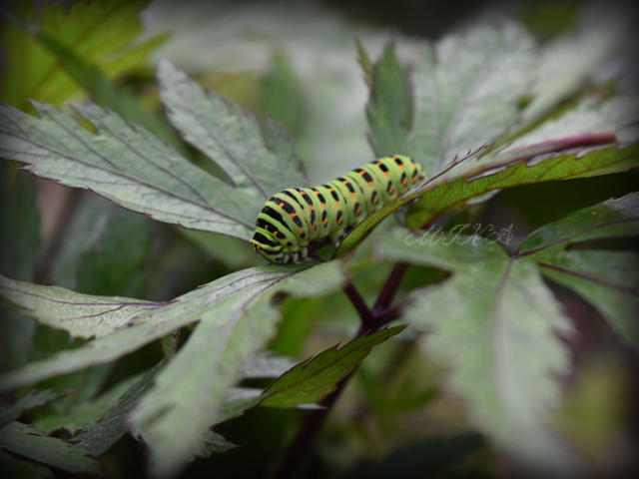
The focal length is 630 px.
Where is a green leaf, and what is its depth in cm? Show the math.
Location: (451, 95)
Edge pixels: (371, 143), (533, 47)
Size in pixels = sqrt((533 - 371)^2 + (143 - 47)^2) = 188 px
Actual size: about 4.4 cm
Depth = focal length * actual size / size in pixels = 630 * 4.4 / 188 = 14.7 cm
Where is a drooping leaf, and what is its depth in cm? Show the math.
Location: (499, 179)
Edge pixels: (334, 253), (637, 146)
Size in pixels = sqrt((637 - 334)^2 + (253 - 146)^2) = 321 px
Actual size: about 5.7 cm
Depth = focal length * actual size / size in pixels = 630 * 5.7 / 321 = 11.2 cm
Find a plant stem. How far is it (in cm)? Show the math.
Location: (390, 287)
Edge pixels: (375, 314), (404, 262)
Size in pixels = sqrt((404 - 375)^2 + (314 - 262)^2) = 60 px
Actual size: about 1.3 cm
Depth = focal length * actual size / size in pixels = 630 * 1.3 / 60 = 13.7 cm
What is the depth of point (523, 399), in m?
0.087
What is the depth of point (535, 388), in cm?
8.8
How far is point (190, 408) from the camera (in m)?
0.090
